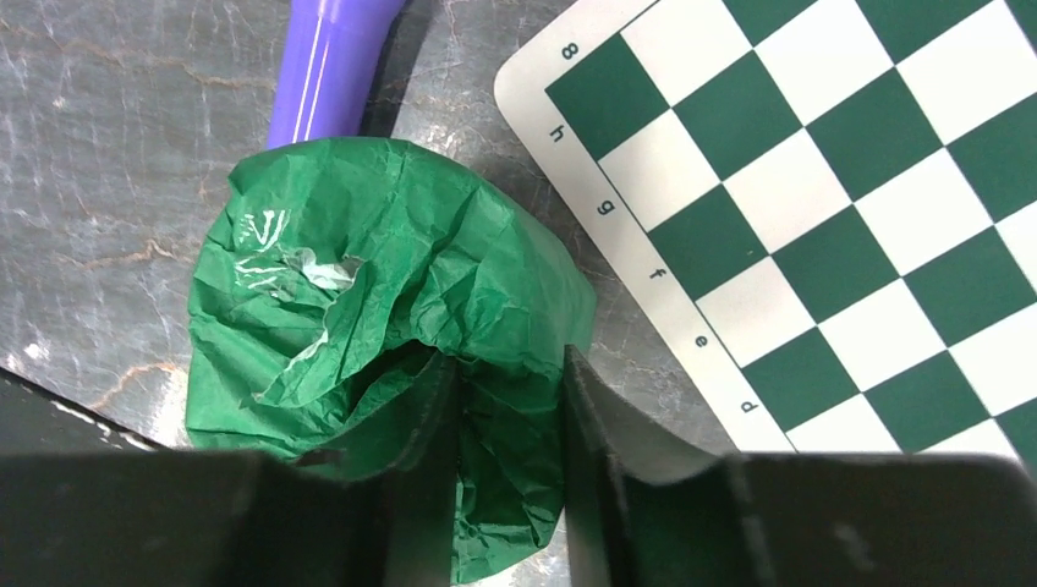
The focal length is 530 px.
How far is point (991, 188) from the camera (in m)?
0.203
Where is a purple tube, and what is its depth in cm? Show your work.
Pixel: (330, 61)
Endpoints: (281, 64), (371, 80)
Size in pixels = √((371 − 281)² + (80 − 64)²) = 91 px
Physical size ≈ 3.4 cm
Depth = focal length × physical size ÷ size in pixels = 530 × 3.4 ÷ 91 = 19.8 cm
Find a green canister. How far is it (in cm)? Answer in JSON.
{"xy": [367, 269], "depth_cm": 12.6}
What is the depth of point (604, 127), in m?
0.220
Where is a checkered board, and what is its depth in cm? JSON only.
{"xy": [832, 184], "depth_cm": 21.1}
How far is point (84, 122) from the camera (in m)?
0.259
